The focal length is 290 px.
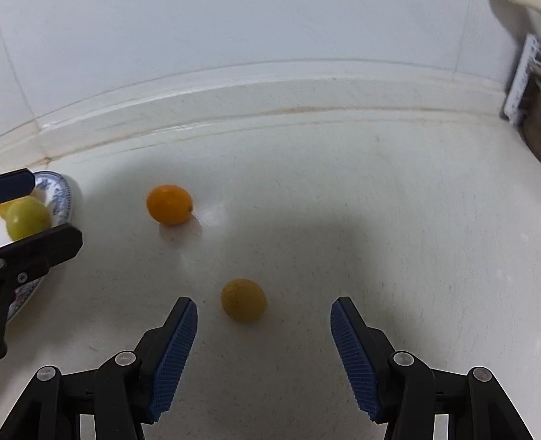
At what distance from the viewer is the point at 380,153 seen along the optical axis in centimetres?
27.0

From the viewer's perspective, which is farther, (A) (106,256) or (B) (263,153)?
(B) (263,153)

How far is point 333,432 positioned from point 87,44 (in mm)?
390

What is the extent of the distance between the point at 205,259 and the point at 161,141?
0.17 m

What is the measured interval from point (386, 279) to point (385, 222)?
2.02 inches

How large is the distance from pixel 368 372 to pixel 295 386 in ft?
0.27

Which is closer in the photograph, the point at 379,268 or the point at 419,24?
the point at 379,268

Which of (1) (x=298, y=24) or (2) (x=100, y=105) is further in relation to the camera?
(2) (x=100, y=105)

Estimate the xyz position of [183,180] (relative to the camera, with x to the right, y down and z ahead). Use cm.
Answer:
(-7.8, -3.6, 25.0)

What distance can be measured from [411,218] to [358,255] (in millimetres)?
61

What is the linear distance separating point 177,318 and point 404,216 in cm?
18.8

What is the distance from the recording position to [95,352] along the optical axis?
0.481 ft

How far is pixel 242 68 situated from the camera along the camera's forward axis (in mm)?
282

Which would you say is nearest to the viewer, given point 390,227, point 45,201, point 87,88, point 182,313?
point 182,313

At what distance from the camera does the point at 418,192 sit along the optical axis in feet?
0.76

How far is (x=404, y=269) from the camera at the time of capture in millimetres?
184

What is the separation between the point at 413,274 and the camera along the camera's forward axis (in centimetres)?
18.0

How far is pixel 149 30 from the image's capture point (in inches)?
9.01

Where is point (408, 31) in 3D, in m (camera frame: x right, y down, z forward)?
(0.166, -0.224, 0.261)

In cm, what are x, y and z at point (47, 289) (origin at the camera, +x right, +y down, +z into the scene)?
(-17.9, 5.5, 17.6)

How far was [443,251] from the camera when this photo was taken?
0.626 ft

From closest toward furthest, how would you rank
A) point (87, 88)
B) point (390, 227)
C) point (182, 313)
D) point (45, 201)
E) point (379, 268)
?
point (182, 313), point (379, 268), point (390, 227), point (45, 201), point (87, 88)

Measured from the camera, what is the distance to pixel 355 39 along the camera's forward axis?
26.8 centimetres
